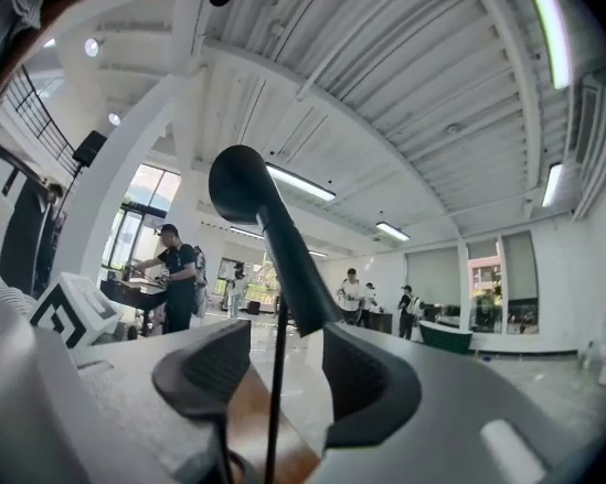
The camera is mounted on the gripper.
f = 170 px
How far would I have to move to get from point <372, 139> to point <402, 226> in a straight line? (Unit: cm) 277.2 cm.
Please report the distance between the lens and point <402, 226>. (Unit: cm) 371.8 cm.
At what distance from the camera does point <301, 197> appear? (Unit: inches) 127.8 in.
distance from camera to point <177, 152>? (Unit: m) 1.822 m.
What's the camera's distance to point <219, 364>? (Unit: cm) 6.0 cm.
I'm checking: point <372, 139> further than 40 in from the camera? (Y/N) Y.
